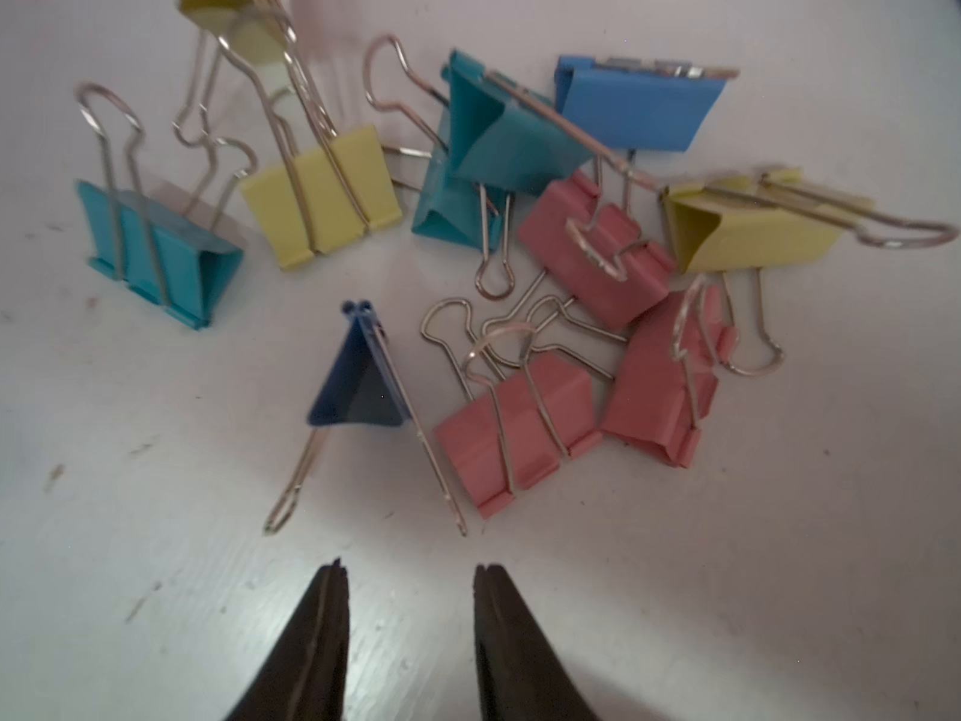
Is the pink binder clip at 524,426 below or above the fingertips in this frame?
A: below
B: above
B
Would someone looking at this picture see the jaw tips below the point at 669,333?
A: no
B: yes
B
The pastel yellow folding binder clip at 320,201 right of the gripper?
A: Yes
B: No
B
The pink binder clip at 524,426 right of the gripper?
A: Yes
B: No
A
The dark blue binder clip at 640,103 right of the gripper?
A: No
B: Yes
B
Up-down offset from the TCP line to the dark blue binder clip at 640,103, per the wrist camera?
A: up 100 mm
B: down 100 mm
A
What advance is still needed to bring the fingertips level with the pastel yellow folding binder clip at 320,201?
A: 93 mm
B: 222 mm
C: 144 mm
A
